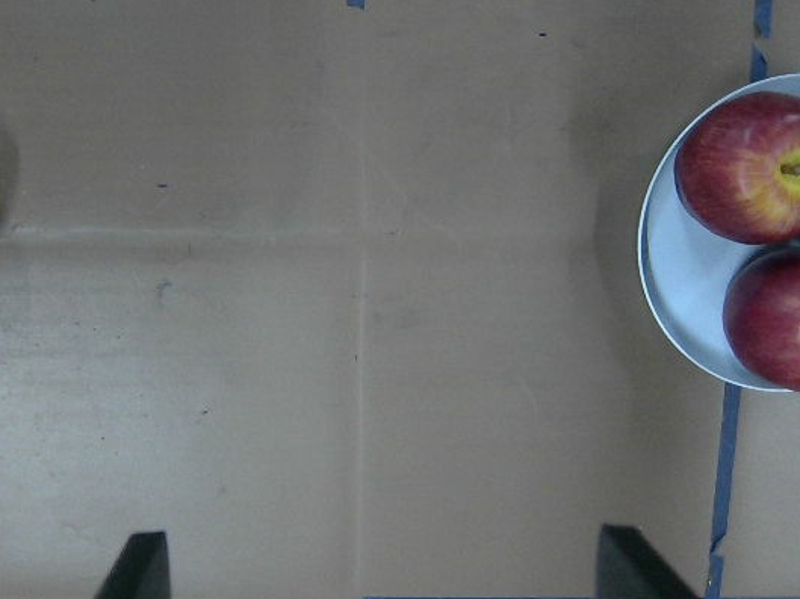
Prompt: What lateral correction lines the TCP up with the plate at <688, 265>? [mm]
Response: 199 right

Prompt: find the forward offset of the plate at <688, 265> from the fingertips along the tool axis
[mm] Number only.
Response: 262

Prompt: Up or down relative to the camera picture to get the arm pointing at the plate at <688, 265>?
Response: up

